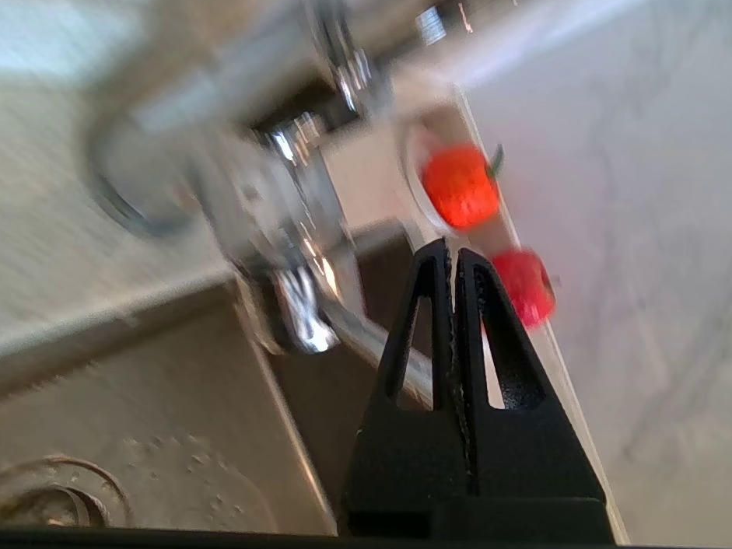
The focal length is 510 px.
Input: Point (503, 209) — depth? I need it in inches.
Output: Around 20.5 in.
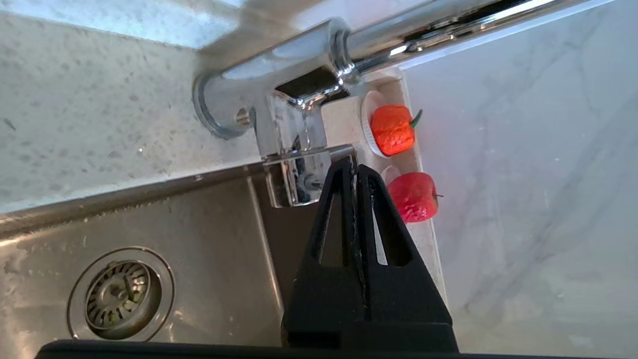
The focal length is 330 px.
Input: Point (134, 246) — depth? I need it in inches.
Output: Around 15.0 in.
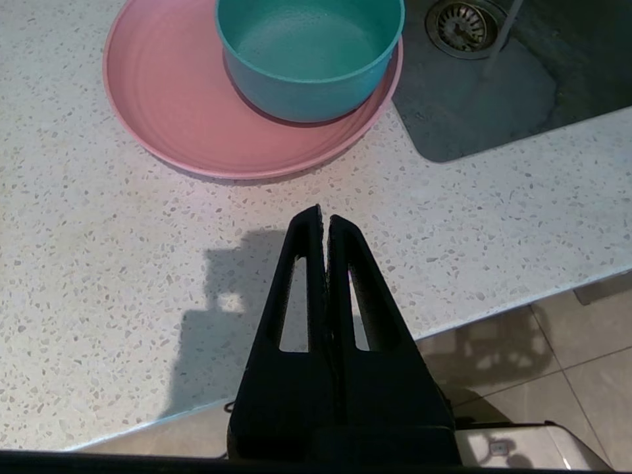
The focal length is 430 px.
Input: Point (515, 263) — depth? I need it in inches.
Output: Around 10.0 in.
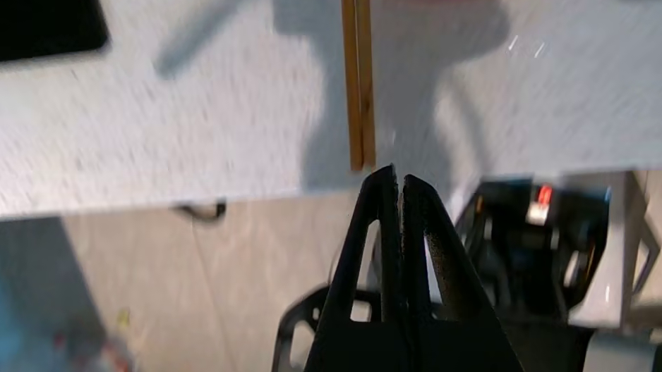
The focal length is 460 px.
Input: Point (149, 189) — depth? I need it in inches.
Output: Around 12.6 in.
